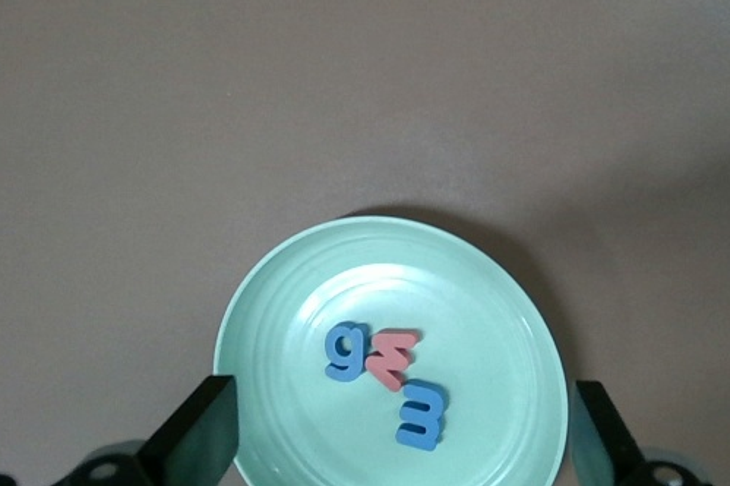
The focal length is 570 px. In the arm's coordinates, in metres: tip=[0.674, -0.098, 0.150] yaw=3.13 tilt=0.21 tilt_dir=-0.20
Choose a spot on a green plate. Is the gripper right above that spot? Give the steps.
Green plate: pixel (482, 466)
Spot straight below the gripper: (478, 294)
Gap right in the image ≈ 0.000 m
Gap up in the image ≈ -0.099 m
Image right, in the arm's axes = (cos(yaw), sin(yaw)) = (cos(3.13), sin(3.13)) = (-1.000, 0.012)
Image up, in the arm's axes = (-sin(yaw), cos(yaw)) = (-0.012, -1.000)
Move = gap right · image right + gap up · image up = 0.000 · (-1.000, 0.012) + (-0.099) · (-0.012, -1.000) = (0.001, 0.099) m
Target = tip + move = (0.674, -0.098) + (0.001, 0.099) = (0.675, 0.001) m
Distance to move = √(0.001² + 0.099²) = 0.099 m
Lined up (within 0.02 m)? 0.099 ≥ 0.02, so no
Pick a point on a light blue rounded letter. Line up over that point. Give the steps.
Light blue rounded letter: pixel (348, 350)
Spot straight below the gripper: (478, 294)
Gap right in the image ≈ -0.078 m
Gap up in the image ≈ -0.037 m
Image right, in the arm's axes = (cos(yaw), sin(yaw)) = (cos(3.13), sin(3.13)) = (-1.000, 0.012)
Image up, in the arm's axes = (-sin(yaw), cos(yaw)) = (-0.012, -1.000)
Move = gap right · image right + gap up · image up = -0.078 · (-1.000, 0.012) + (-0.037) · (-0.012, -1.000) = (0.078, 0.036) m
Target = tip + move = (0.674, -0.098) + (0.078, 0.036) = (0.752, -0.062) m
Distance to move = √(0.078² + 0.036²) = 0.086 m
Lined up already (within 0.02 m)? 0.086 ≥ 0.02, so no
